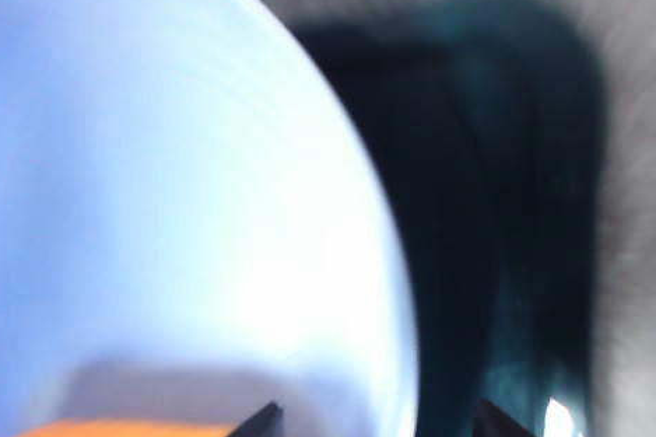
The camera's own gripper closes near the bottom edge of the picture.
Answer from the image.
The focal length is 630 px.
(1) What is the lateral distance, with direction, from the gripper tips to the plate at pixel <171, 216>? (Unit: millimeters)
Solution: 62 millimeters left
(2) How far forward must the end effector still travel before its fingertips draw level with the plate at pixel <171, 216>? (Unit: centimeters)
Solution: Approx. 7.7 centimeters
